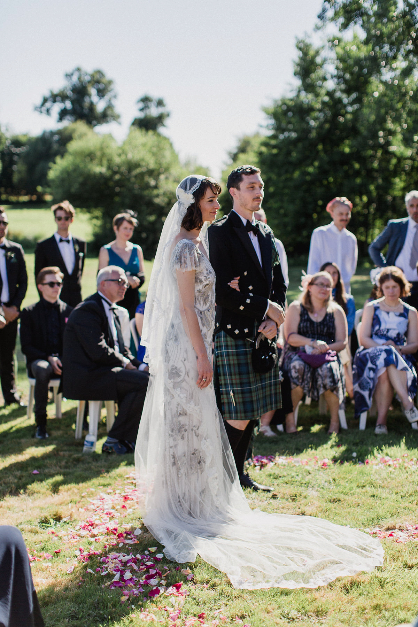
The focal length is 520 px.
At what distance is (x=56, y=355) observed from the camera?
5969 millimetres

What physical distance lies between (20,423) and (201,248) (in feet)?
12.1

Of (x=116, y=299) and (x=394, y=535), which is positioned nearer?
(x=394, y=535)

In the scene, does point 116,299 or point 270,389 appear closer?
point 270,389

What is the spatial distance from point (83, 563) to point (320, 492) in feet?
5.73

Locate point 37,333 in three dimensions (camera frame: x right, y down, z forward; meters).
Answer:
(-1.95, 0.22, 5.93)

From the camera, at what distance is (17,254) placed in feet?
21.7

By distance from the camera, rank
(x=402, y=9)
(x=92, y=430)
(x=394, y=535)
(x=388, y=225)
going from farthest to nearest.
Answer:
(x=402, y=9) → (x=388, y=225) → (x=92, y=430) → (x=394, y=535)

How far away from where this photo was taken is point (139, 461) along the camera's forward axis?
11.2 ft

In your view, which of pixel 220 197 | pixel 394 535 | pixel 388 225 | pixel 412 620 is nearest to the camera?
pixel 412 620

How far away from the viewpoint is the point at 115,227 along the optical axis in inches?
265

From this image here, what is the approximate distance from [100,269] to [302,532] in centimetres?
396

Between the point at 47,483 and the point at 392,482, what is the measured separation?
2678mm

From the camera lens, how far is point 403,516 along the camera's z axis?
11.0 feet

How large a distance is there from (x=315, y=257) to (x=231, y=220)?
317 centimetres

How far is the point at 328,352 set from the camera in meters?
5.48

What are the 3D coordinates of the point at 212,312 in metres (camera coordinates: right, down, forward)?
(0.02, -0.01, 3.37)

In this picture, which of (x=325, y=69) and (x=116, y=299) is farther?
(x=325, y=69)

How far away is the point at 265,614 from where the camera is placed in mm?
2408

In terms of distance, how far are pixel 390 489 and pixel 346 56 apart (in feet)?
66.8

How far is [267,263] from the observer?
11.8 ft

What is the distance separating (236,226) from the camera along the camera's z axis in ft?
11.6

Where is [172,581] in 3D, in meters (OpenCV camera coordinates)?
(-0.19, 1.38, 2.70)
